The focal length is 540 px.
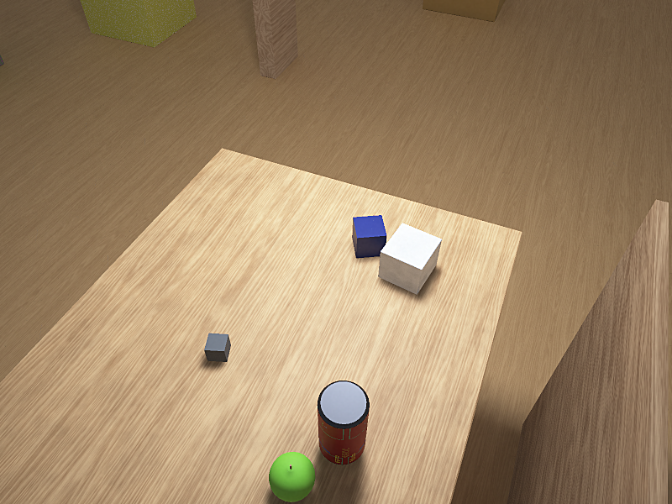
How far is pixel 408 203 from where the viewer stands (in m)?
1.111

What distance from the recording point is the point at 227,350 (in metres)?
0.850

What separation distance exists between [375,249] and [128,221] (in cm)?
142.4

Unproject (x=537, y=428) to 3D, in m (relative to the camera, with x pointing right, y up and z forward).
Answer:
(0.492, -0.432, 1.313)

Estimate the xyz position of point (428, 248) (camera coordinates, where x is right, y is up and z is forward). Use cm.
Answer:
(16.1, 0.7, 93.1)

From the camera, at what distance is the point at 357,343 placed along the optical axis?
0.880 metres

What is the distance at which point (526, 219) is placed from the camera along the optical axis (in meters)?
2.126

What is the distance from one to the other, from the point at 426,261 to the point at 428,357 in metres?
0.160

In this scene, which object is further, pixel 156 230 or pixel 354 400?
pixel 156 230

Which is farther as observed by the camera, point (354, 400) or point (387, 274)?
point (387, 274)

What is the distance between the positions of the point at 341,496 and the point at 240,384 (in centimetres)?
22.6

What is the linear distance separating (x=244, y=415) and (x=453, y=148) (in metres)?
1.916

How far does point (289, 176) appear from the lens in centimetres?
116.7

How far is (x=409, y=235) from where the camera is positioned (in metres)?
0.951

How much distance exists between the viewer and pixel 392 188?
7.376 feet

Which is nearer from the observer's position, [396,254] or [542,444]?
[396,254]

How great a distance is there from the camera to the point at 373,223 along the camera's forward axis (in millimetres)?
993
